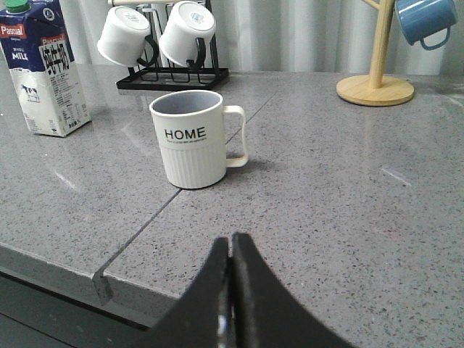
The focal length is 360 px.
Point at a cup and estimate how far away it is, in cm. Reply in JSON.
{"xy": [187, 116], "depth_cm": 37.0}
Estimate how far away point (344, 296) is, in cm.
27.6
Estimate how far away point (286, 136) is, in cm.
52.4
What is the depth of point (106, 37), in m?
0.711
